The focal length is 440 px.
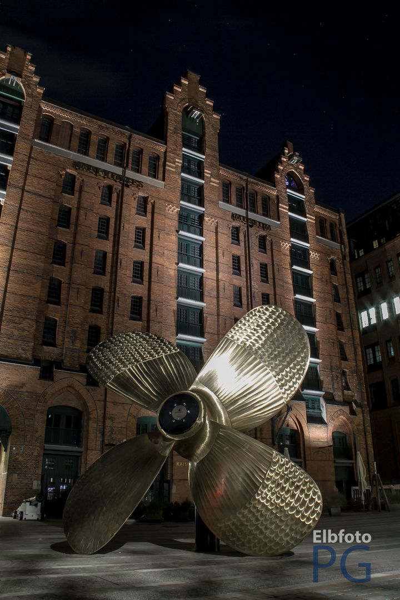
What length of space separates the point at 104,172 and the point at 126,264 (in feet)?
20.3

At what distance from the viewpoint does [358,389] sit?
32500 millimetres

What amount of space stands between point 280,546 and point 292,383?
7.54 feet

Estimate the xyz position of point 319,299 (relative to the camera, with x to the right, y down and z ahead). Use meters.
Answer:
(9.15, -0.02, 33.78)

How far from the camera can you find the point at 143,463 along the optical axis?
281 inches

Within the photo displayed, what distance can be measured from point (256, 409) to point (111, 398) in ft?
56.3

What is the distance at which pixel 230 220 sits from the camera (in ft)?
104

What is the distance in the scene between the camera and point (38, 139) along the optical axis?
26109 mm

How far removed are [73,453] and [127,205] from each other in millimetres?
14858

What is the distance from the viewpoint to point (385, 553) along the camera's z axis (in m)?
7.91

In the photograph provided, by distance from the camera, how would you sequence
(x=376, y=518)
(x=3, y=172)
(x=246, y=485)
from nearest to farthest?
1. (x=246, y=485)
2. (x=376, y=518)
3. (x=3, y=172)

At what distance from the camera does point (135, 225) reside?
90.8 feet

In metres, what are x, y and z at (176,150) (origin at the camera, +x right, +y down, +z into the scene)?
(-1.67, -10.57, 31.08)

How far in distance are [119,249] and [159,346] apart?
62.6 feet

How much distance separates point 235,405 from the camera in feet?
23.2

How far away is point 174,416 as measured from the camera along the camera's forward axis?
6.66 meters

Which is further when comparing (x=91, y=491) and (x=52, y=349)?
(x=52, y=349)

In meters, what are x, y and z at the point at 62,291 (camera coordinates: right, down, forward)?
(-7.49, -0.47, 23.97)

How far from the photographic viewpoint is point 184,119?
32.9 meters

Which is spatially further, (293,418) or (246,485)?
(293,418)

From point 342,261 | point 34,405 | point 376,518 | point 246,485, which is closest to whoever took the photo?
point 246,485

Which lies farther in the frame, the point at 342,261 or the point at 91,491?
the point at 342,261

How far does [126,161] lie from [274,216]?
1219 cm
